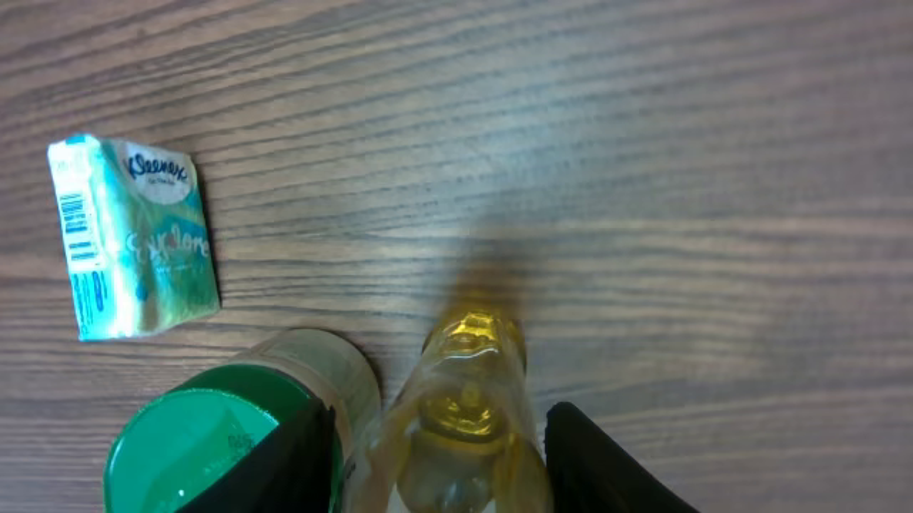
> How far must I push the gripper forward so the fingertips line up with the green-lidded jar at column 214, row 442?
Approx. 2.5 cm.
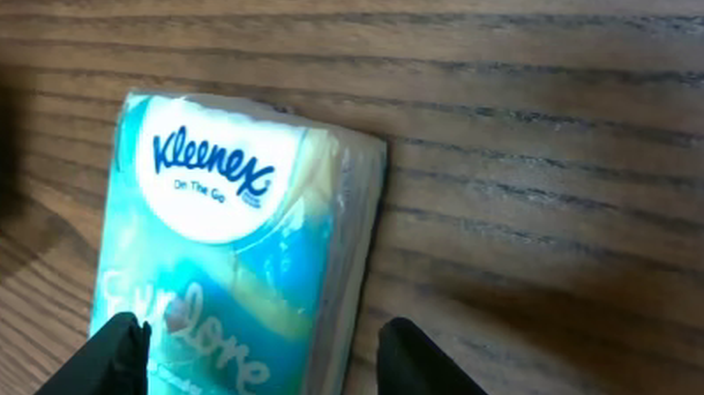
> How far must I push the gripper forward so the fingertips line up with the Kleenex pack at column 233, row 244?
Approx. 1.4 cm.
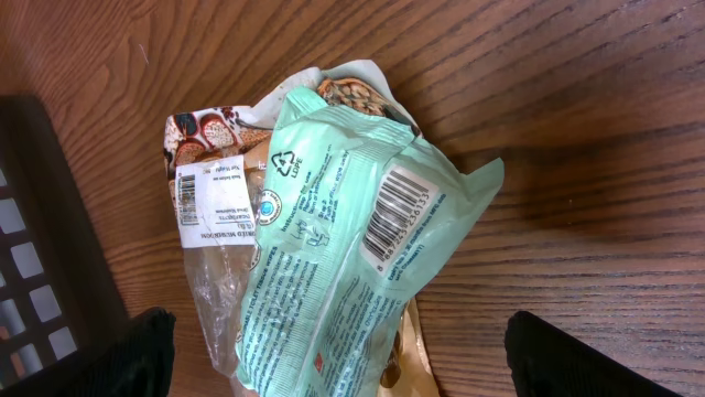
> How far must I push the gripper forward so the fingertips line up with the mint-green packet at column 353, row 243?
Approx. 2.7 cm.
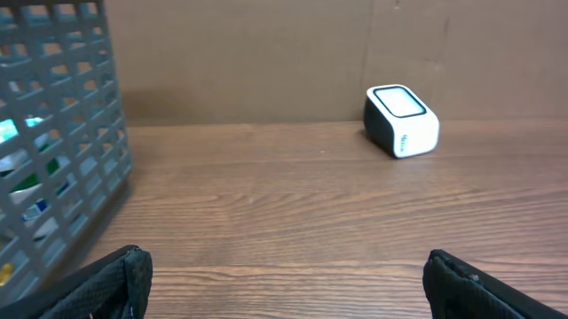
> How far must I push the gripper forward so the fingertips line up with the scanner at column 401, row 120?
Approx. 37.5 cm.
